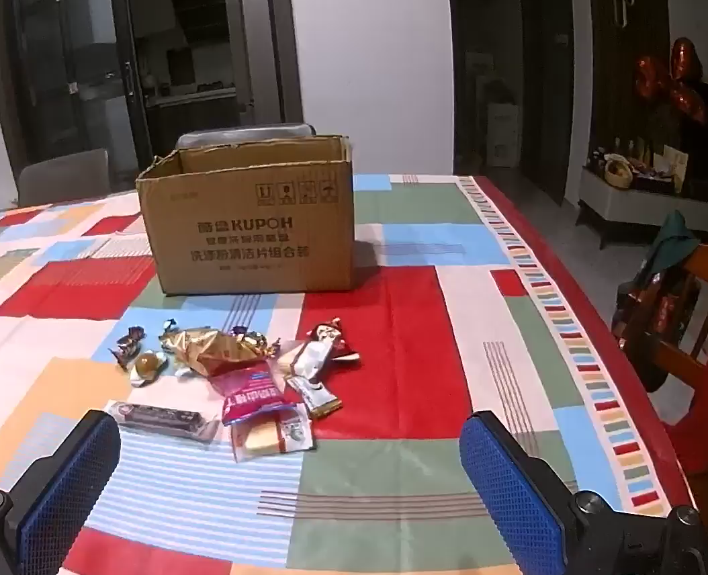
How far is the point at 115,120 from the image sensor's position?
1607 mm

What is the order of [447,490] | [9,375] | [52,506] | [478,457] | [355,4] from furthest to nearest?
1. [355,4]
2. [9,375]
3. [447,490]
4. [478,457]
5. [52,506]

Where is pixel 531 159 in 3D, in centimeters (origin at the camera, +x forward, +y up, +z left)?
(331.4, 110.8, -159.4)

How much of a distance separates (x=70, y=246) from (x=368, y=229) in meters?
0.53

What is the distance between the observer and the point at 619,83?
198.8 cm

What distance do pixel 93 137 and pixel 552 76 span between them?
123.63 inches

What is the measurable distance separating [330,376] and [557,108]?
3.14 metres

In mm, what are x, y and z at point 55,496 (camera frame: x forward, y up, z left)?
(60, -43, 58)

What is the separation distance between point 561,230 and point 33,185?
2.72m

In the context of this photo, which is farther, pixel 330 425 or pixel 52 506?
pixel 330 425

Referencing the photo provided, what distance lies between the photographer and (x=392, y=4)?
128.5 cm

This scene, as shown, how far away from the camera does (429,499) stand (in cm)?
25.4

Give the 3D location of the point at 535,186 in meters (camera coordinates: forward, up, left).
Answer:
(3.158, 0.825, -1.529)

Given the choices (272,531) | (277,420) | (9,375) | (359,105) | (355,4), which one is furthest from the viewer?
(359,105)

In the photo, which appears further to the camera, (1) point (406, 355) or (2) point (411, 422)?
(1) point (406, 355)

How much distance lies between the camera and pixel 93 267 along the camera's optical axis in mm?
550

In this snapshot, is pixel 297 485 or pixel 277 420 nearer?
pixel 297 485

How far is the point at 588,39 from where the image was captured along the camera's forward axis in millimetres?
1947

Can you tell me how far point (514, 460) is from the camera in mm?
84

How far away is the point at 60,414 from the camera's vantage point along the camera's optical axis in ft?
0.98

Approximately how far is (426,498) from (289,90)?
1.54 metres

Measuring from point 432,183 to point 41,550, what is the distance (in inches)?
33.39

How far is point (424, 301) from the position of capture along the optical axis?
45.7 cm
